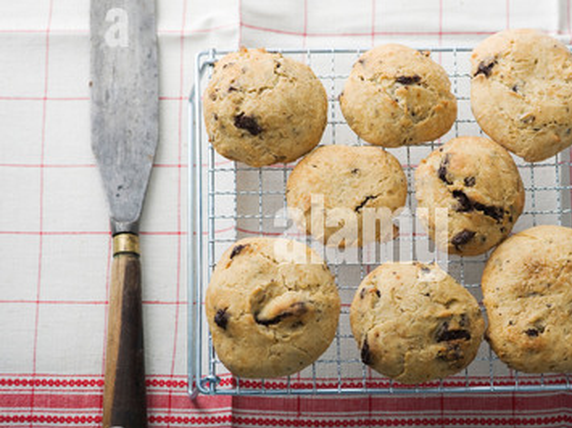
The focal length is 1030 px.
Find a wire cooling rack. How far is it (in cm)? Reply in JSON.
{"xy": [265, 213], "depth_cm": 60.5}
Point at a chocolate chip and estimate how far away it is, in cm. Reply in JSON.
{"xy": [477, 206], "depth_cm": 53.2}
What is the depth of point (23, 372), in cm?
59.6
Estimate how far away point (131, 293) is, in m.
0.577
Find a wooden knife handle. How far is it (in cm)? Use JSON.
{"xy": [124, 361], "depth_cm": 57.5}
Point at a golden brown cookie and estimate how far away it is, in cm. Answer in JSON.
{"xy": [548, 301], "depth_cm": 52.4}
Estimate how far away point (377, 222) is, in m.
0.540
